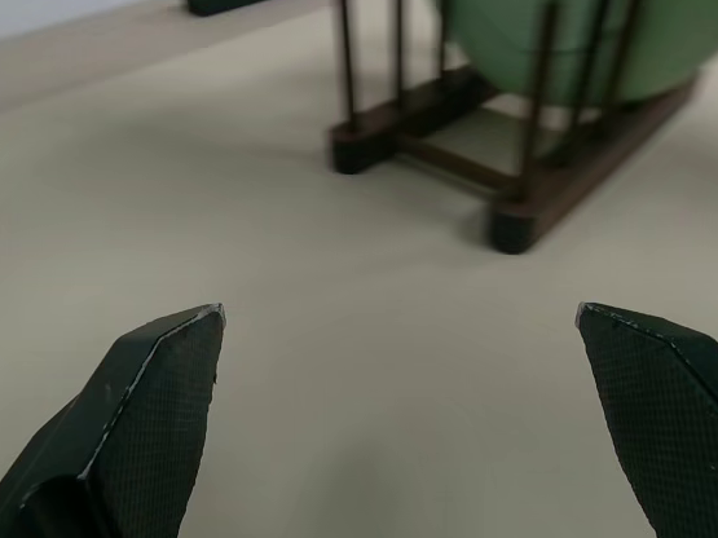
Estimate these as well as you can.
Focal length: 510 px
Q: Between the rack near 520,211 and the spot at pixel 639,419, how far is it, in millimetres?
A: 143 millimetres
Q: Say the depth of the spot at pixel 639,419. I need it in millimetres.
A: 81 millimetres
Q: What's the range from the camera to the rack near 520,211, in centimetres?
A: 21.4 centimetres
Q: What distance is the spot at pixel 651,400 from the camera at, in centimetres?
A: 7.8 centimetres
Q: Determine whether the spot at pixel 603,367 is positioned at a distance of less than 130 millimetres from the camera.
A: yes
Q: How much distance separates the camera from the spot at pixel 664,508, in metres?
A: 0.075 metres
